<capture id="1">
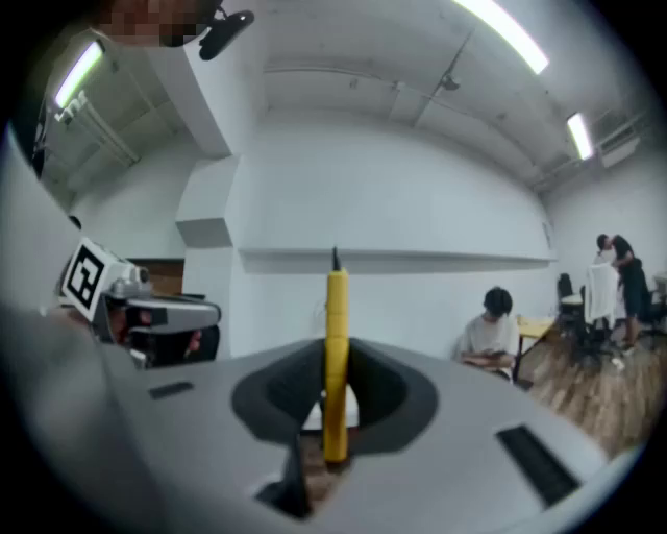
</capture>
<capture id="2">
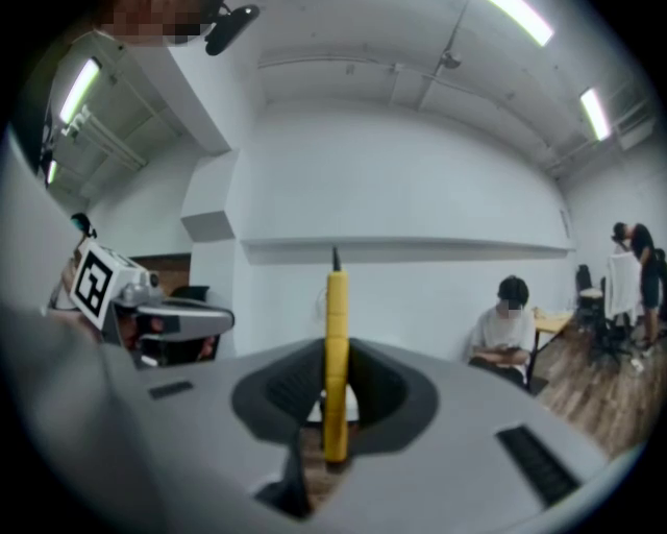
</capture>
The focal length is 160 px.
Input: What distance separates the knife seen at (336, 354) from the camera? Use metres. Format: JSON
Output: {"value_m": 0.10}
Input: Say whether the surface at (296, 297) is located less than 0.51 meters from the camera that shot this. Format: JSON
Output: {"value": false}
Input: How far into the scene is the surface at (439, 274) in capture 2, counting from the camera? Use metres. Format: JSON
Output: {"value_m": 1.12}
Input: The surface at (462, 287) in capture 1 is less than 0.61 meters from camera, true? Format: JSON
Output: {"value": false}
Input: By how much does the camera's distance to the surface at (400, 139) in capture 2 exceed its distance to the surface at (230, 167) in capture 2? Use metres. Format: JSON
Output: {"value_m": 0.29}
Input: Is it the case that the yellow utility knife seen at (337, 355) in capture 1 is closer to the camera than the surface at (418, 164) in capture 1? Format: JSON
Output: {"value": true}
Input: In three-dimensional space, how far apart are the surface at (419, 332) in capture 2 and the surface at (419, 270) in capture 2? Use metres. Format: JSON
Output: {"value_m": 0.47}
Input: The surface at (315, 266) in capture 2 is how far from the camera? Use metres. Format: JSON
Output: {"value_m": 1.10}
